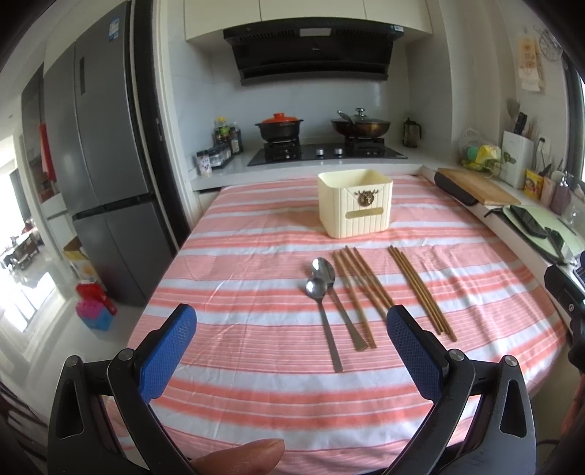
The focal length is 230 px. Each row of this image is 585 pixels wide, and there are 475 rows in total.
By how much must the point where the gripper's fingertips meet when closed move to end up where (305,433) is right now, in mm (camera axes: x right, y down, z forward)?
(17, 183, 57)

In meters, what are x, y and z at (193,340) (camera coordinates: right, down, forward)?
(-0.156, 0.158, 0.315)

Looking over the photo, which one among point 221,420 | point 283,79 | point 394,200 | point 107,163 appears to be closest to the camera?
point 221,420

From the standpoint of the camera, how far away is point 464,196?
1.874 feet

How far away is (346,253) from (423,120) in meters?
1.18

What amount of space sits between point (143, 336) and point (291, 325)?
0.27m

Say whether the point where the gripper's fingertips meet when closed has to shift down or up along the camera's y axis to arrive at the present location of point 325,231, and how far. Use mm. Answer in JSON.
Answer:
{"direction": "up", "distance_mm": 60}

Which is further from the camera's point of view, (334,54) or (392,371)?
(334,54)

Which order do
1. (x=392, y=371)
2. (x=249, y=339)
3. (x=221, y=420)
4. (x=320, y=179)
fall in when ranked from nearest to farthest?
(x=221, y=420) → (x=392, y=371) → (x=249, y=339) → (x=320, y=179)

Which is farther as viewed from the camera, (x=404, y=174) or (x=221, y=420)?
(x=404, y=174)

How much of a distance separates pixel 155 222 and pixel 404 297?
1059mm

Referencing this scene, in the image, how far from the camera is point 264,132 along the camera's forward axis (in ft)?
3.42

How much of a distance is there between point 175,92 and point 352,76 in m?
0.98

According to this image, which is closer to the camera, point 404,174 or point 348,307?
point 348,307

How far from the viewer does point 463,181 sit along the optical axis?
59.7 centimetres

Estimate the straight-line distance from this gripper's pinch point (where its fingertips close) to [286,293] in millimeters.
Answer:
269

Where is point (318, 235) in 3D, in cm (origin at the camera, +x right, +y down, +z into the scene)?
(6.6, -1.4, 53.9)

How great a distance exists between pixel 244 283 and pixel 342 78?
135.8cm

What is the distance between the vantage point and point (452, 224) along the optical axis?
1.696 feet

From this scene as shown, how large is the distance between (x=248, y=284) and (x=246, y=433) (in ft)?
0.90

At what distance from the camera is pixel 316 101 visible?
47.47 inches

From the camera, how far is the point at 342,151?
41.48 inches

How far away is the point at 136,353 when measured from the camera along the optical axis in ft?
0.21

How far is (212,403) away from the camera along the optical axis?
0.22 m

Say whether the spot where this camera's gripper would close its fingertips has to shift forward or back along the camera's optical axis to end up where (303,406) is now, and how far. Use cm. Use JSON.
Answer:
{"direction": "forward", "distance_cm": 8.9}

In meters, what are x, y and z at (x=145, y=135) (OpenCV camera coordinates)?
(-0.600, -0.439, 0.717)

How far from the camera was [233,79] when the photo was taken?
1.12 metres
